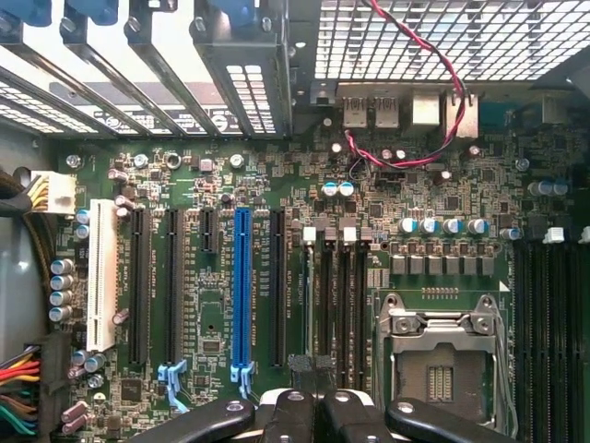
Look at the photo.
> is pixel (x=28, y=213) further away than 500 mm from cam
no
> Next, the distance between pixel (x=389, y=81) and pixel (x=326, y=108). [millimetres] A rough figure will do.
37 mm
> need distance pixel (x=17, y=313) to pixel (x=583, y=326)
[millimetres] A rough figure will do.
325 mm
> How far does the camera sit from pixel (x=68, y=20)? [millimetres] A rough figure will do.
110 mm
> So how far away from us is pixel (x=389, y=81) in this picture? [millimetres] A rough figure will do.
184 mm
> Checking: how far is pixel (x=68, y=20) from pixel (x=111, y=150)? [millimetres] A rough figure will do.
120 mm
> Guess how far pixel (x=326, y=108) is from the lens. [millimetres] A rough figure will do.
205 mm
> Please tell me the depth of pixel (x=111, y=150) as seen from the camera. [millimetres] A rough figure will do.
221 mm
